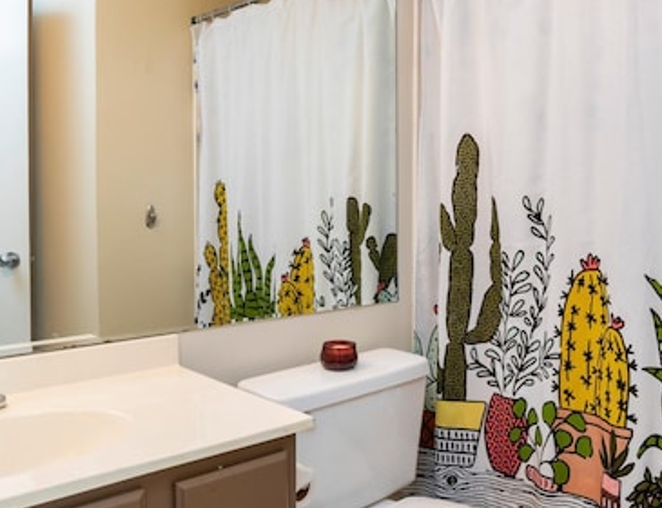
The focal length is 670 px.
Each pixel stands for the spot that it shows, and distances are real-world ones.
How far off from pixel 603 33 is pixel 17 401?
1622 mm

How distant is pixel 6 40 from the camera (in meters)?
1.42

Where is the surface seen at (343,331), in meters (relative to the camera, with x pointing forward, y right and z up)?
(2.06, 0.04, -0.23)

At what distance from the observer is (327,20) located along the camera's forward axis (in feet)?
6.48

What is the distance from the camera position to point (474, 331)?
2064 mm

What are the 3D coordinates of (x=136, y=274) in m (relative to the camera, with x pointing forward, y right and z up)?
(1.62, -0.45, -0.05)

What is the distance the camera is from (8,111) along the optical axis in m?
1.43

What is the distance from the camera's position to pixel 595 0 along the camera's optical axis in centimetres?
172

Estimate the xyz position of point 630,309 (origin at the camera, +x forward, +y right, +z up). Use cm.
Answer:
(170, 77, -14)

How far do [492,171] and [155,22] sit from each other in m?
1.03

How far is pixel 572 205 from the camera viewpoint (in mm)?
1807

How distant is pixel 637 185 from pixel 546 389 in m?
0.62

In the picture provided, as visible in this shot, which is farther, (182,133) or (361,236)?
(361,236)

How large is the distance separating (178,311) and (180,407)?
38 cm

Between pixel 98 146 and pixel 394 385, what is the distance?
983mm

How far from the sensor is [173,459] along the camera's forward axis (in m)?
1.11

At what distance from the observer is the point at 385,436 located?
188 centimetres

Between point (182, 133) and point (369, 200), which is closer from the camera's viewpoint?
point (182, 133)

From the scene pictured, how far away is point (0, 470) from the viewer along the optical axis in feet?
4.22

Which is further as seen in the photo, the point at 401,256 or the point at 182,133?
the point at 401,256

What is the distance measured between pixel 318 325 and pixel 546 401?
2.23 ft
